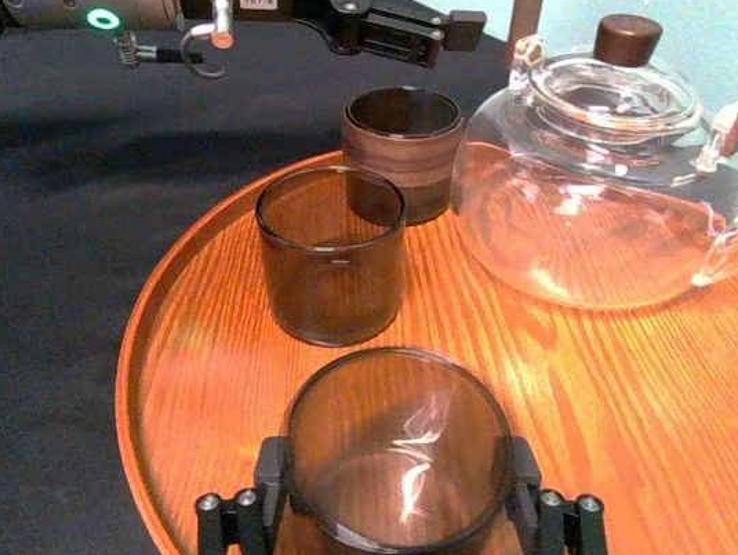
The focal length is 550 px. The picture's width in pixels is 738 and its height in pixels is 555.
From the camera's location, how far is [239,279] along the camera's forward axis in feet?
0.96

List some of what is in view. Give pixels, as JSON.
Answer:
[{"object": "glass", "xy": [396, 434]}]

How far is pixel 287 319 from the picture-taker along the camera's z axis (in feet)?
0.85

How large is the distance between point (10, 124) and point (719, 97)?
0.57m

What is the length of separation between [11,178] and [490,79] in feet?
1.31

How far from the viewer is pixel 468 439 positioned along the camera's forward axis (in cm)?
18.2

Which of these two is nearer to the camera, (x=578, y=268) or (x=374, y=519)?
(x=374, y=519)

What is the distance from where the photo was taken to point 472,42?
0.28 meters

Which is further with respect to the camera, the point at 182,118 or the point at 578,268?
the point at 182,118

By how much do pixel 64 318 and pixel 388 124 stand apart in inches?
8.56

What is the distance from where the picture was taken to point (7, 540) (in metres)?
0.19

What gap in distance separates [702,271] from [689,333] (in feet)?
0.11

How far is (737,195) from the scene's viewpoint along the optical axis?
243 mm

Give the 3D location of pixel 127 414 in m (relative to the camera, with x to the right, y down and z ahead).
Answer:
(-0.095, 0.054, 0.213)

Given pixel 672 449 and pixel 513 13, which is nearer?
pixel 672 449

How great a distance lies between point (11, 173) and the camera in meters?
0.38

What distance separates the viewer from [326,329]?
0.831ft

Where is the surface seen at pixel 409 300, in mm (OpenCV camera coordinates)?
(21, 12, 284)
